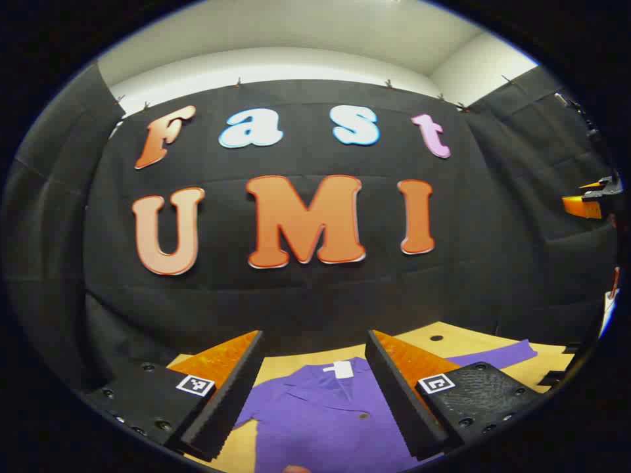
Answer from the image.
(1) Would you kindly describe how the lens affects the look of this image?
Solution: The image has a strong fisheye distortion, with dark, rounded edges around the view.
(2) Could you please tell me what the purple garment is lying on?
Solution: The purple garment is lying on a light yellowish-tan tabletop.
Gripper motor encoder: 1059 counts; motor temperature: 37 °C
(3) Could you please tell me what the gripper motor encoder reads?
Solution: The gripper motor encoder reads 1059 counts.
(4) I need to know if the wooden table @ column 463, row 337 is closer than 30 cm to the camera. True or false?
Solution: false
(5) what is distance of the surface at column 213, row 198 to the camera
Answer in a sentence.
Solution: The depth is 67.0 cm.
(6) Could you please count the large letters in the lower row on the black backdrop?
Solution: Three letters
